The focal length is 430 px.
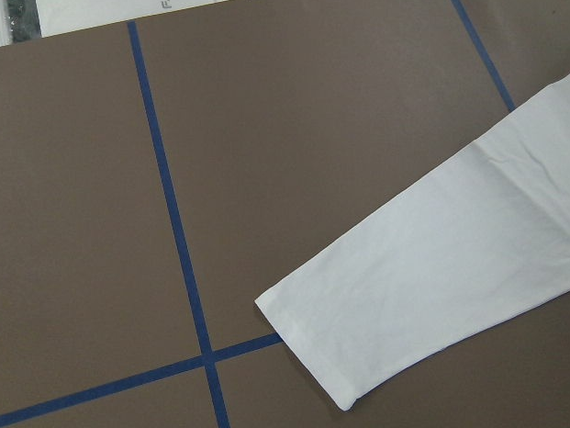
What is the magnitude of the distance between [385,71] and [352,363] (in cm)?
32.9

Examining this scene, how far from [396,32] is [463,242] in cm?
26.6

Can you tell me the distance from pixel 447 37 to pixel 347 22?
12.4 cm

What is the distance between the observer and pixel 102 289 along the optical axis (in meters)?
0.41

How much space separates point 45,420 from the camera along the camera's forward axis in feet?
1.22

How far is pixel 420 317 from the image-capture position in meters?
0.42

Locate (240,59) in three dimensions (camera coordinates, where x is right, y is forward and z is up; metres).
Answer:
(-0.051, 0.498, 0.180)

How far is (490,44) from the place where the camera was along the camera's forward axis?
1.719ft

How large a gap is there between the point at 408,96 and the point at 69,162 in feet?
1.25

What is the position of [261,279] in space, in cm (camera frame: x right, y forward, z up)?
(-2.3, 41.9, -6.5)

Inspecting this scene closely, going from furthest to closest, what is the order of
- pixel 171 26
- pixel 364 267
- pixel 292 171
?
1. pixel 171 26
2. pixel 292 171
3. pixel 364 267

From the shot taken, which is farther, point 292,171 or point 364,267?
point 292,171

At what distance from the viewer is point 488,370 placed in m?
0.40

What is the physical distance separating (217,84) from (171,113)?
6.3 centimetres

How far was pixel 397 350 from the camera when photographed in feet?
1.33

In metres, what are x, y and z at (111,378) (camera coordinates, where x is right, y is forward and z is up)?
(-0.157, 0.384, -0.149)

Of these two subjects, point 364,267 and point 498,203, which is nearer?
point 364,267

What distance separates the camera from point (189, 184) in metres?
0.45

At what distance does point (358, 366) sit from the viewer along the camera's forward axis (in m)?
0.40

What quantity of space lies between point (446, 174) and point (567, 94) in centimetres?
19.2

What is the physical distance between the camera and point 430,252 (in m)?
0.44

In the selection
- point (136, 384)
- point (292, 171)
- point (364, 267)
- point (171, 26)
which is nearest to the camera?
point (136, 384)

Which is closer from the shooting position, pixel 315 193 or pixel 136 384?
pixel 136 384
